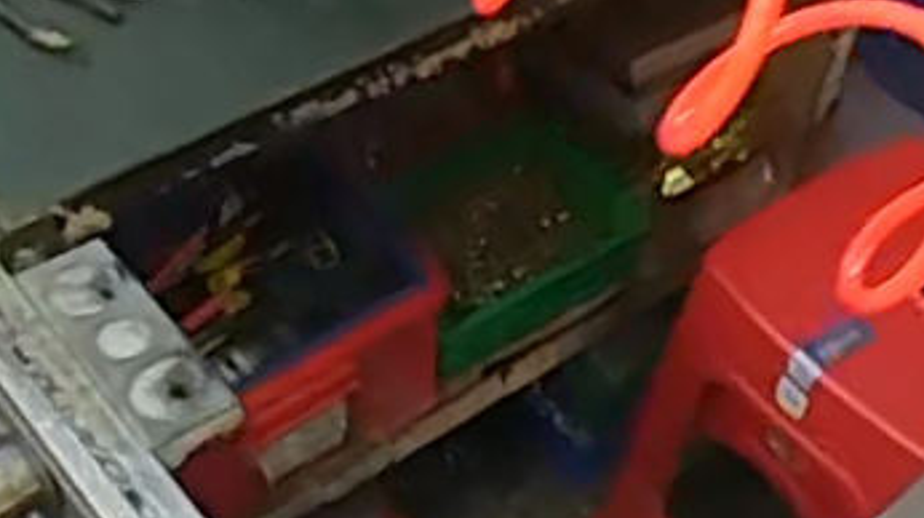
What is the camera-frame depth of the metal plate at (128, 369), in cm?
86.6
